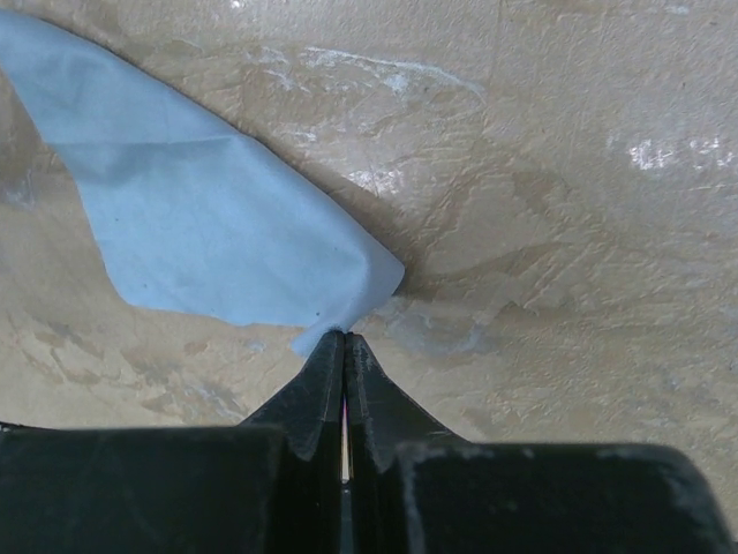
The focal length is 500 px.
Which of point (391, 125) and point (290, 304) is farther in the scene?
point (290, 304)

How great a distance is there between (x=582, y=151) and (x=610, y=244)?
0.027 metres

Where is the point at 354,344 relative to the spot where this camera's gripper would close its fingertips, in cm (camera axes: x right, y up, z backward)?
(0.4, 1.0, 1.4)

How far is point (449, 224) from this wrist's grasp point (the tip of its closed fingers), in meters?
0.054

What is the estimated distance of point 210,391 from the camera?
0.221m

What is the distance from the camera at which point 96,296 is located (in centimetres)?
21.4

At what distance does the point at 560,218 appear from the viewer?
0.140 meters

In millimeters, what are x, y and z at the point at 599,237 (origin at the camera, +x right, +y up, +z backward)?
(63, 11, -139)

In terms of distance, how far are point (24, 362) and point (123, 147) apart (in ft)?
0.538

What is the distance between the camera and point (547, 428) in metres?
0.175

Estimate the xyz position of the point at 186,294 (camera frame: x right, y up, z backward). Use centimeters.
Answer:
(-7.3, -0.7, -19.6)

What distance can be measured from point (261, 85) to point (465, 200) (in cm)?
6.9

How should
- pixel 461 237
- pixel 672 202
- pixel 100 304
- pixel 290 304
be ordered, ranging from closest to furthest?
1. pixel 672 202
2. pixel 461 237
3. pixel 290 304
4. pixel 100 304

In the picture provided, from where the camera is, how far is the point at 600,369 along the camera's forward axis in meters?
0.158

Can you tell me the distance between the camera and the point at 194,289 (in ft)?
0.632

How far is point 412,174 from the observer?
14.6cm

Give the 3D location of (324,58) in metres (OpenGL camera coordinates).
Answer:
(-0.012, 0.060, -0.138)

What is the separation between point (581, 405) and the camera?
166mm

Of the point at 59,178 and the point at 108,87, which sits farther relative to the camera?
the point at 59,178

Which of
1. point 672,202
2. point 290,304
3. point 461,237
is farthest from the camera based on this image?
point 290,304

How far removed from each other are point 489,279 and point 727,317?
64mm

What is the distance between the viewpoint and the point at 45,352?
247mm

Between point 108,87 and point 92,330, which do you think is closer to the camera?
point 108,87

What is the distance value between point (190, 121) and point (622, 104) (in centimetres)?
12.1

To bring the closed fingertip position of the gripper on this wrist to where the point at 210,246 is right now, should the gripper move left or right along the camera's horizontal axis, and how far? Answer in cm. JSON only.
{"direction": "left", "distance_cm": 5.0}

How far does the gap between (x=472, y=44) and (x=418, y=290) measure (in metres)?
0.074

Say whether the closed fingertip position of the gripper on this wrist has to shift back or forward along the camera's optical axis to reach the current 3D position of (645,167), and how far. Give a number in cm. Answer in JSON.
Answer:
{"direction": "back", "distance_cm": 2.0}
